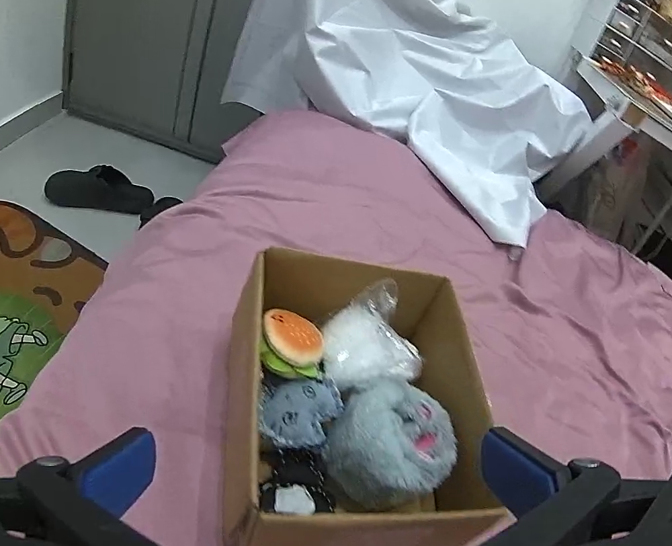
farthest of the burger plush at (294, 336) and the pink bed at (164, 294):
The pink bed.
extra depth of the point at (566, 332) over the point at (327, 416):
8 in.
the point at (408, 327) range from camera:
17 in.
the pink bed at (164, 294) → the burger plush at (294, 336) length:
6 in.
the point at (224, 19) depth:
47 in.
